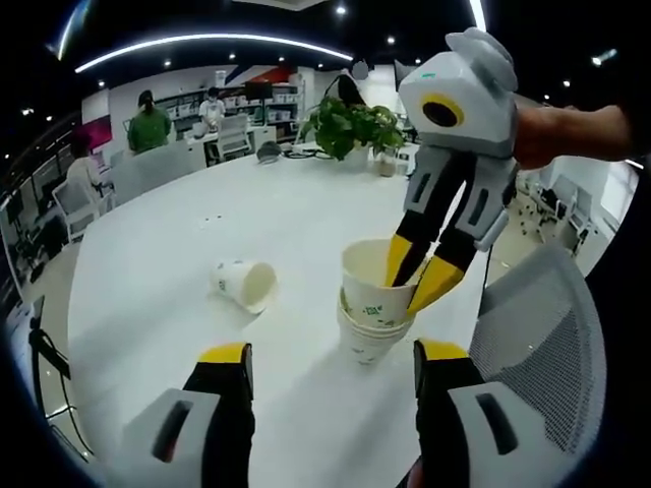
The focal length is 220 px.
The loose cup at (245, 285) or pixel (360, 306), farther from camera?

The loose cup at (245, 285) is further away.

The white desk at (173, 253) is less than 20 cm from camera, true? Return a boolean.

false

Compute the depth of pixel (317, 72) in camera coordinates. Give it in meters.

Around 4.916 m.

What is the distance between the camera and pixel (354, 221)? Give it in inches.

It's roughly 19.9 in from the lens.

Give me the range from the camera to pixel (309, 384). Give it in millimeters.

Depth: 208 mm.

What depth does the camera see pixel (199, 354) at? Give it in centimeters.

21.9 cm.

